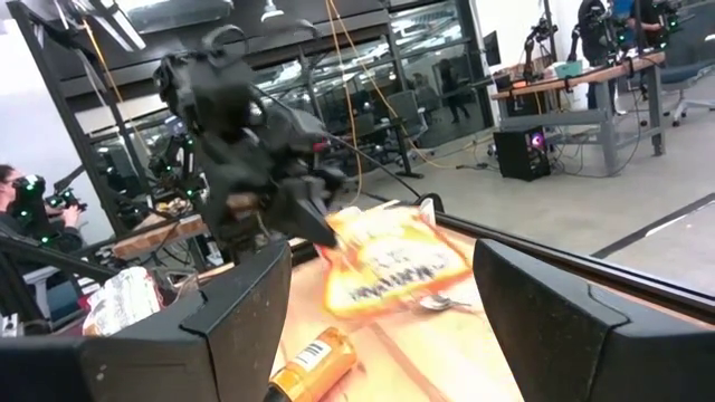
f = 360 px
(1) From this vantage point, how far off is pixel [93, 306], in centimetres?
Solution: Close to 50.7 cm.
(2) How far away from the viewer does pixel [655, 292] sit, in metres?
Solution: Roughly 0.356 m.
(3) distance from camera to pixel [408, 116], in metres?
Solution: Depth: 4.885 m.
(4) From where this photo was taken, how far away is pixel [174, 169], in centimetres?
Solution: Around 173.6 cm.
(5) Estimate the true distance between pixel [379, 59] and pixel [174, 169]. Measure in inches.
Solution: 144.1 in or so.
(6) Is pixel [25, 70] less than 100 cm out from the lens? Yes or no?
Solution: no
